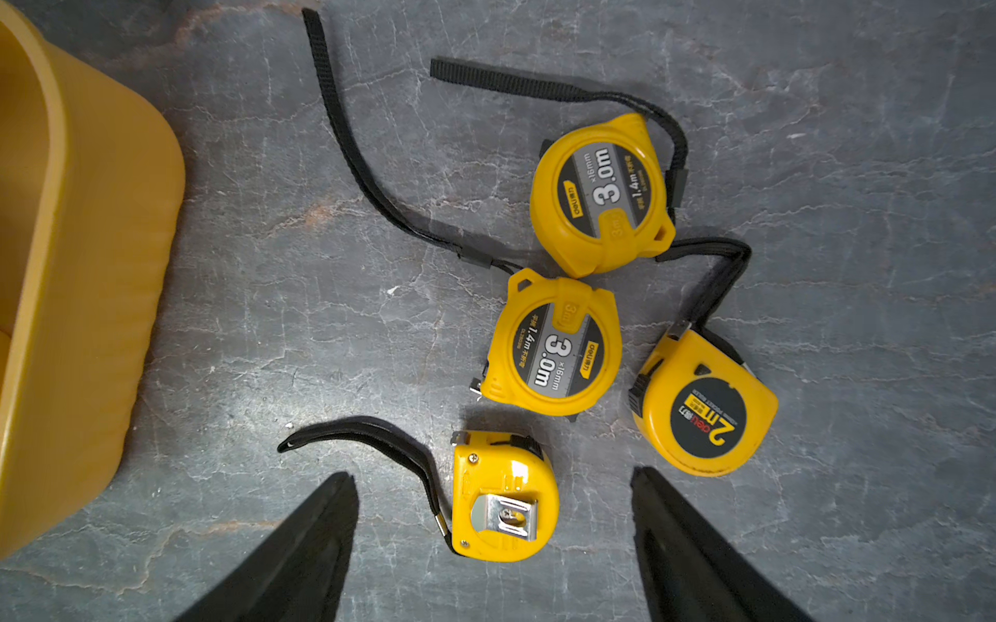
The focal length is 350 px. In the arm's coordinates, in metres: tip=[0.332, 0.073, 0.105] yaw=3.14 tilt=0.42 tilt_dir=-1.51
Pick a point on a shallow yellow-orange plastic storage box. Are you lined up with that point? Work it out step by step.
Shallow yellow-orange plastic storage box: at (91, 160)
Going straight down, the gripper lands at: (497, 409)
Gap right in the picture ≈ -0.166 m
Gap up in the picture ≈ 0.100 m
Picture right, in the arm's axes = (cos(yaw), sin(yaw)) = (cos(3.14), sin(3.14)) = (-1.000, 0.002)
Picture up, in the arm's axes = (-sin(yaw), cos(yaw)) = (-0.002, -1.000)
Move = gap right × picture right + gap up × picture up = -0.166 × (-1.000, 0.002) + 0.100 × (-0.002, -1.000) = (0.166, -0.100) m
New position = tip + move = (0.332, 0.073) + (0.166, -0.100) = (0.498, -0.027) m
Length of the move = √(0.166² + (-0.100)²) = 0.194 m
Lined up (within 0.02 m)? 0.194 ≥ 0.02, so no
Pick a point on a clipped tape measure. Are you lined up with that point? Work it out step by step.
Clipped tape measure: at (555, 357)
Going straight down, the gripper lands at: (497, 409)
Gap right in the picture ≈ 0.027 m
Gap up in the picture ≈ 0.024 m
Picture right, in the arm's axes = (cos(yaw), sin(yaw)) = (cos(3.14), sin(3.14)) = (-1.000, 0.002)
Picture up, in the arm's axes = (-sin(yaw), cos(yaw)) = (-0.002, -1.000)
Move = gap right × picture right + gap up × picture up = 0.027 × (-1.000, 0.002) + 0.024 × (-0.002, -1.000) = (-0.027, -0.024) m
New position = tip + move = (0.332, 0.073) + (-0.027, -0.024) = (0.305, 0.049) m
Length of the move = √((-0.027)² + (-0.024)²) = 0.036 m
Lined up (within 0.02 m)? 0.036 ≥ 0.02, so no
